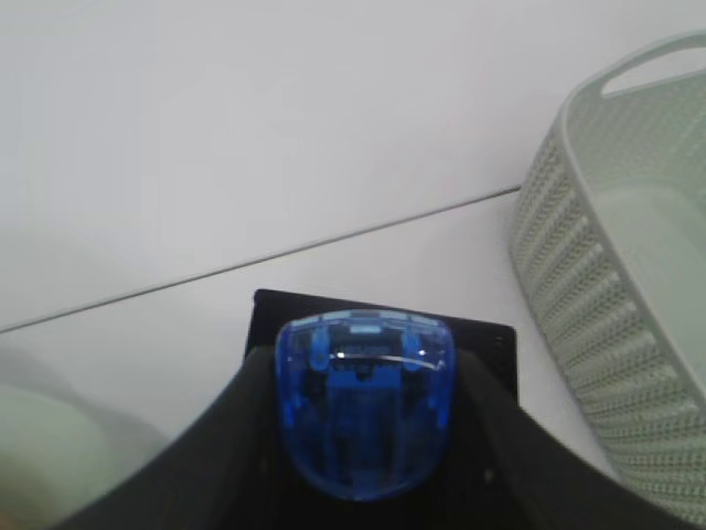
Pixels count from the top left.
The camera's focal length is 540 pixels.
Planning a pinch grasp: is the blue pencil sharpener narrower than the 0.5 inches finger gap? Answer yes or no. no
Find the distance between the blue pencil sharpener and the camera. 3.9 inches
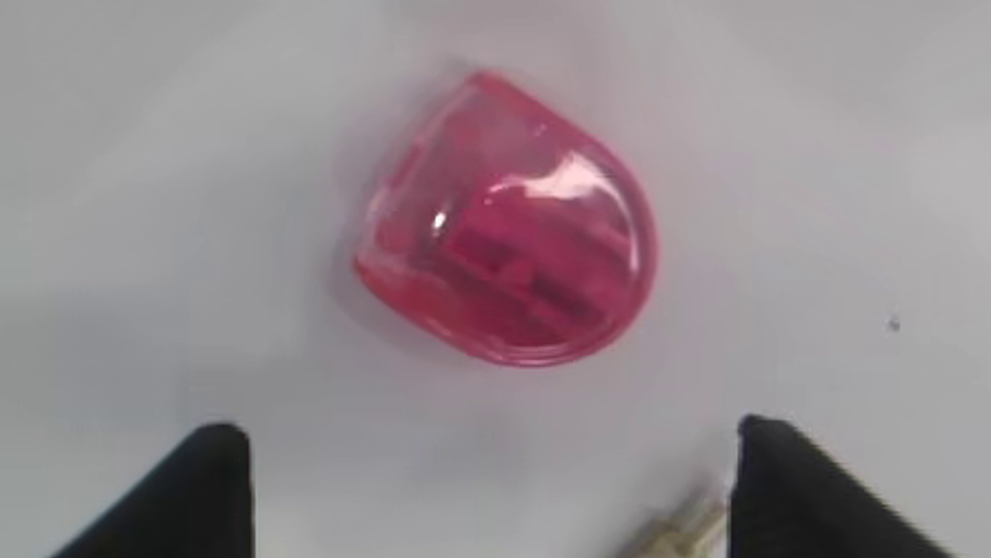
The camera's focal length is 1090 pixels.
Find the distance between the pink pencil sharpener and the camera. 6.0 inches
